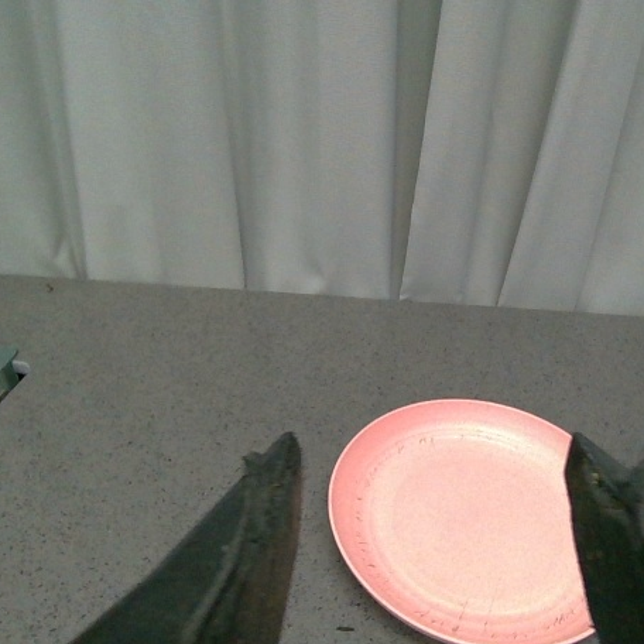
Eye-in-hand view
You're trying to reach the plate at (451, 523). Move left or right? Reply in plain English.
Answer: To center on the plate at (451, 523), the arm must translate right.
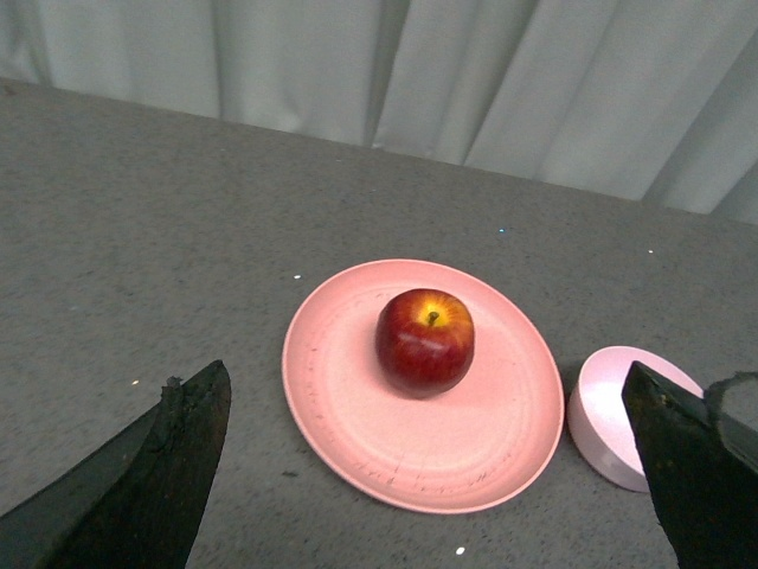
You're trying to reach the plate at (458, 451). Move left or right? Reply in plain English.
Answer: To center on the plate at (458, 451), the arm must translate right.
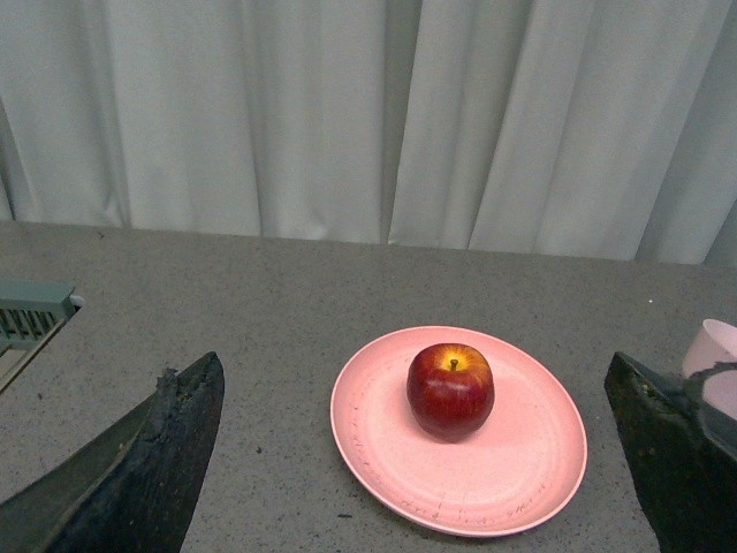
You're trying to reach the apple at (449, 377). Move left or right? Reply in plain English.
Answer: To center on the apple at (449, 377), the arm must translate right.
